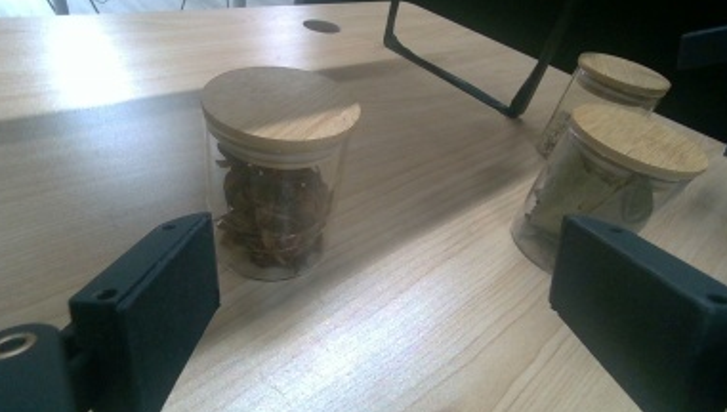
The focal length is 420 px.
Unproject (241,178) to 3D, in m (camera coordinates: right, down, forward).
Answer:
(-0.050, -0.011, 0.169)

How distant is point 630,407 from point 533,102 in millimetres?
343

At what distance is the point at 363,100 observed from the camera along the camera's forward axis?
0.39 meters

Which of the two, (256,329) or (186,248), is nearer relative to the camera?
(186,248)

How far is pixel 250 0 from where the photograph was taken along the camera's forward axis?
8.586 feet

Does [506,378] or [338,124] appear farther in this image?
[506,378]

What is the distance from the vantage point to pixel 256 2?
261.4cm

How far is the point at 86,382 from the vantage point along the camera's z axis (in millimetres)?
59

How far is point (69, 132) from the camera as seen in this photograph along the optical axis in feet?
0.88

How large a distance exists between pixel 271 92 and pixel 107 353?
138mm

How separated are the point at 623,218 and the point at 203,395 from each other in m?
0.22

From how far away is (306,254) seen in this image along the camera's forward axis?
20.7 centimetres

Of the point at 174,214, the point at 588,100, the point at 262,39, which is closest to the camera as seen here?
the point at 174,214

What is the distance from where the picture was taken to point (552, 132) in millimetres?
359

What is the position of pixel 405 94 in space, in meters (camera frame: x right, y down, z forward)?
(0.041, -0.111, 0.413)

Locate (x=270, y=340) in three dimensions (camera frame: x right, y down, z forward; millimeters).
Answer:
(-42, 60, 184)

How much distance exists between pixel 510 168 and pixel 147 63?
1.071 feet

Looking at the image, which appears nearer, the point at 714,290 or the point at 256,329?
the point at 714,290

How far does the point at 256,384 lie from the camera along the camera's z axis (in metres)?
0.17

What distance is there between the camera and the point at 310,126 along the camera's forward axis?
164mm

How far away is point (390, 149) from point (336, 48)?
0.21 metres

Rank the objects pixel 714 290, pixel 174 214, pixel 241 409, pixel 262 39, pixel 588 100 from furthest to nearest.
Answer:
pixel 262 39 > pixel 588 100 > pixel 174 214 > pixel 241 409 > pixel 714 290

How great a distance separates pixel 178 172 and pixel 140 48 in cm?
19.9
